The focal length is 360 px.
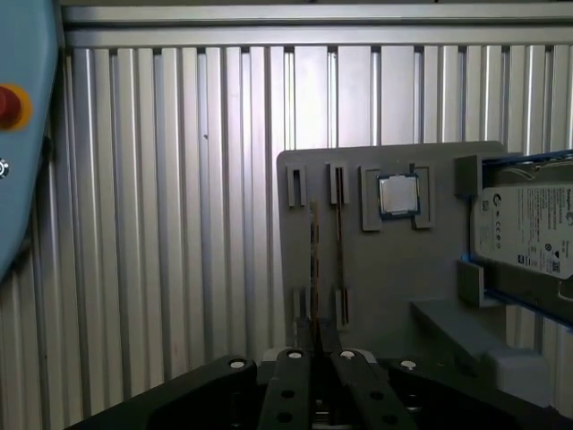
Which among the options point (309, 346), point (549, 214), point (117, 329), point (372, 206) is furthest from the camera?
point (117, 329)

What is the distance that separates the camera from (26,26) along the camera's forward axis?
27.2 cm

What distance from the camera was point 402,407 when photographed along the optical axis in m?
0.081

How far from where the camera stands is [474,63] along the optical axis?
31.6cm

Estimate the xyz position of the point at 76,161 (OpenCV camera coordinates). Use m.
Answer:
(-0.192, -0.052, 0.320)

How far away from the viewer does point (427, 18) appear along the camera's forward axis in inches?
12.26

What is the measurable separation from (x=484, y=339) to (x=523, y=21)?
0.282 meters

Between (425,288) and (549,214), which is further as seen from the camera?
(425,288)

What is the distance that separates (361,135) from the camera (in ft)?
1.046

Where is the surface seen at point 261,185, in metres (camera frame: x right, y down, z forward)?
(-0.023, -0.030, 0.322)

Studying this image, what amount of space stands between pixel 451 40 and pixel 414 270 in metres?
0.209

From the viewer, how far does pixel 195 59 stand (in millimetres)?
316

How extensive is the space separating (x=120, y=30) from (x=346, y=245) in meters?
0.281

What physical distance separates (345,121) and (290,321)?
0.618ft

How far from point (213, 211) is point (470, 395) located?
26.6 cm

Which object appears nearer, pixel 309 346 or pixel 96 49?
pixel 309 346

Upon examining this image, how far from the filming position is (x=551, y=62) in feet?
1.047

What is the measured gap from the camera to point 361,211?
12.39 inches

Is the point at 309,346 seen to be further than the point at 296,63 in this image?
No

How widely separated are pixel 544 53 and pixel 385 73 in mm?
147

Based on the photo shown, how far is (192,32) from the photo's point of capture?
315mm

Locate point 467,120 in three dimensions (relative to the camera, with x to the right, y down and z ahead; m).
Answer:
(0.164, -0.089, 0.319)

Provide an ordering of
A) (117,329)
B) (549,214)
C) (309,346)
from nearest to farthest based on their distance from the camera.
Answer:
(309,346), (549,214), (117,329)
